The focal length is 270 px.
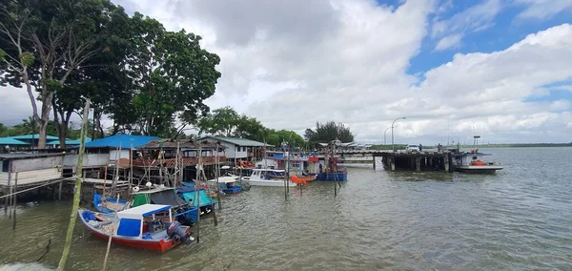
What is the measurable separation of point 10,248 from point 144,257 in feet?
23.9

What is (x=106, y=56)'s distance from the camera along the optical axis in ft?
99.1

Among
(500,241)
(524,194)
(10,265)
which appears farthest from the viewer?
(524,194)

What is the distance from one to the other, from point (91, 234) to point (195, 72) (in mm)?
25606

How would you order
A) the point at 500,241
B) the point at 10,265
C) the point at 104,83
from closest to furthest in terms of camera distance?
the point at 10,265
the point at 500,241
the point at 104,83

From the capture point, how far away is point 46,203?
2248 centimetres

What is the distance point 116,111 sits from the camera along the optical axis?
38031mm

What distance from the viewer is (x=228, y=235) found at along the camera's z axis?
15.5 m

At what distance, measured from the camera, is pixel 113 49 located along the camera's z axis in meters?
29.7

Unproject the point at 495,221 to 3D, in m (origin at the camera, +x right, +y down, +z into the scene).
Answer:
(13.94, 5.75, 18.03)

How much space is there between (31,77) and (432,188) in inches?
1851

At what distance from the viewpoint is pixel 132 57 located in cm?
3469

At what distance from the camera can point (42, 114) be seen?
27.7m

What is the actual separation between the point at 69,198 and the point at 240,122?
42.5m

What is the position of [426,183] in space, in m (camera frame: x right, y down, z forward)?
(18.33, 6.28, 35.28)

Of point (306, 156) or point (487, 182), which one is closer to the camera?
point (487, 182)

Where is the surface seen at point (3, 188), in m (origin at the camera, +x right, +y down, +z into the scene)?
(-22.64, 4.24, 21.67)

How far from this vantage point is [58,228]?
16.2 m

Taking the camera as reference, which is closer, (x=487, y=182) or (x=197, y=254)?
(x=197, y=254)

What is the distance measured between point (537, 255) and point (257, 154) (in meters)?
44.6

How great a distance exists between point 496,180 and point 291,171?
28112mm

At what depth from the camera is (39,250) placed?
42.9 feet

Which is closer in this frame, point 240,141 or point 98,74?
point 98,74
